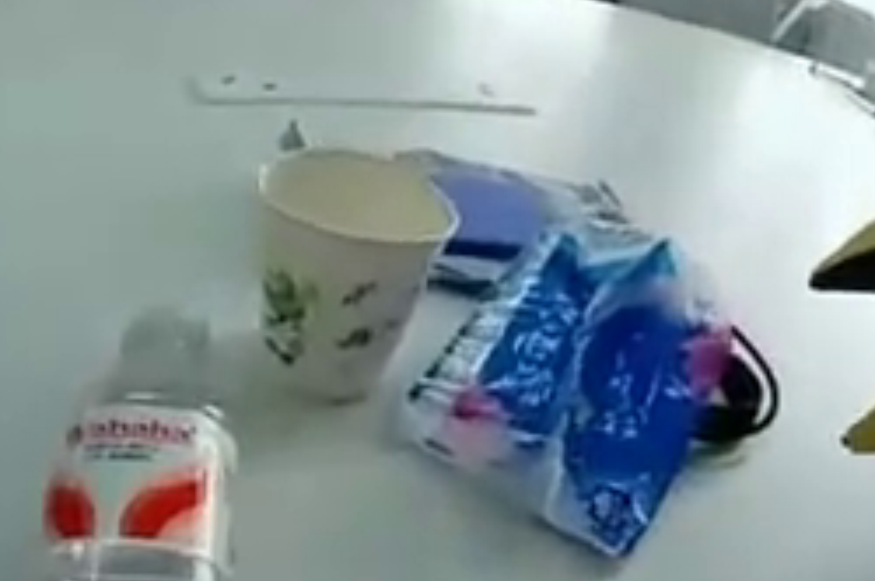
### how wide would u say the paper cup is
A rough figure will do.
6 cm

### Please tell me how long the paper cup is. A rough figure will do.
10 cm

